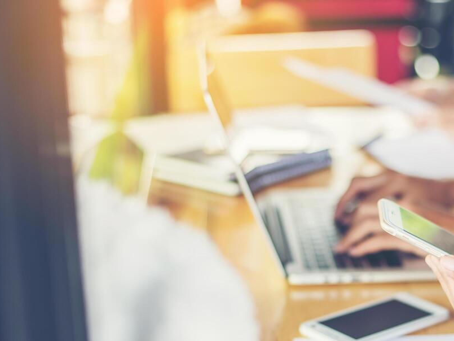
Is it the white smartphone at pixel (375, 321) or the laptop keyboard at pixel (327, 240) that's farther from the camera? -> laptop keyboard
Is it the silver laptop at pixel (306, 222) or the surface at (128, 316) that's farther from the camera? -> silver laptop at pixel (306, 222)
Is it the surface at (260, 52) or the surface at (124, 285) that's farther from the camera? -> surface at (260, 52)
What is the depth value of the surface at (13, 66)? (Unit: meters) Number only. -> 0.630
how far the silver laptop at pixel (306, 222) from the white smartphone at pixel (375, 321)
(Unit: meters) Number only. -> 0.263
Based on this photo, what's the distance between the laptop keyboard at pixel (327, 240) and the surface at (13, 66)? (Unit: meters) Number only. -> 0.636
